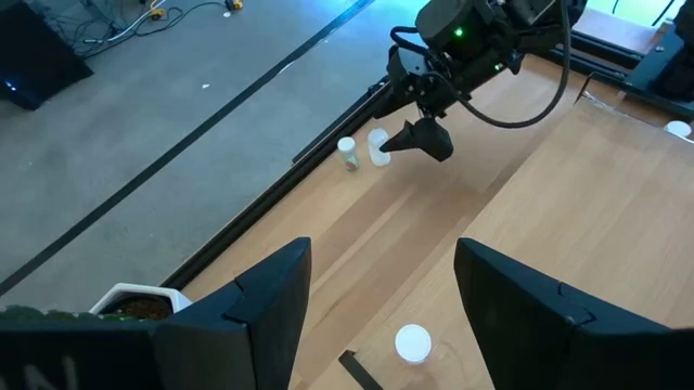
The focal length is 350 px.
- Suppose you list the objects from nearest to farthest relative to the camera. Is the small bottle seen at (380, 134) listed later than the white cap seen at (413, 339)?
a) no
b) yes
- b)
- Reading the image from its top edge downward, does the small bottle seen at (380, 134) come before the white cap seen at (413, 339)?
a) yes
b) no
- a)
